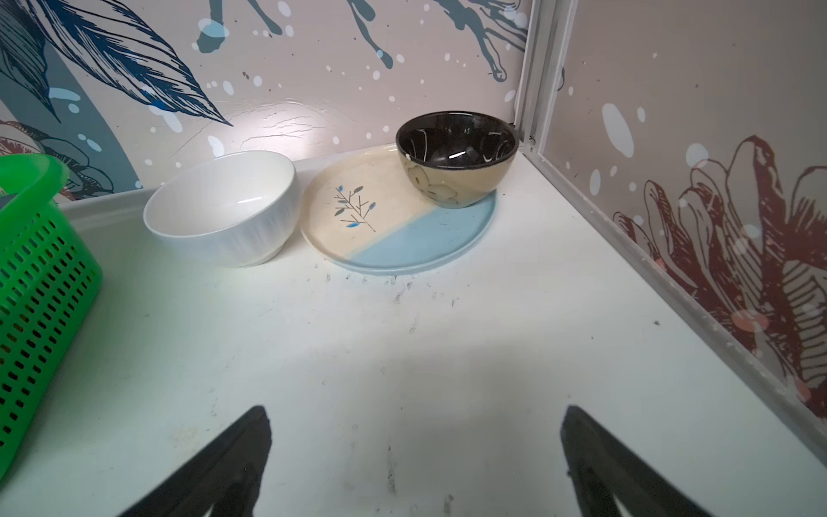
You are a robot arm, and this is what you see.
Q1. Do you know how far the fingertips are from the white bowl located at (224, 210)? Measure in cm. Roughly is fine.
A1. 30

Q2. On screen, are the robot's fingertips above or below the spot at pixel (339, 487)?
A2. above

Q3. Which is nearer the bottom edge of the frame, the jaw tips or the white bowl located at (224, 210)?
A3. the jaw tips

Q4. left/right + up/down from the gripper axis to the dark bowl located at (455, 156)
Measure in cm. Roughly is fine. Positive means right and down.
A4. (4, -4)

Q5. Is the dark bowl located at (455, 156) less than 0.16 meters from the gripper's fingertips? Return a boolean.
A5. false

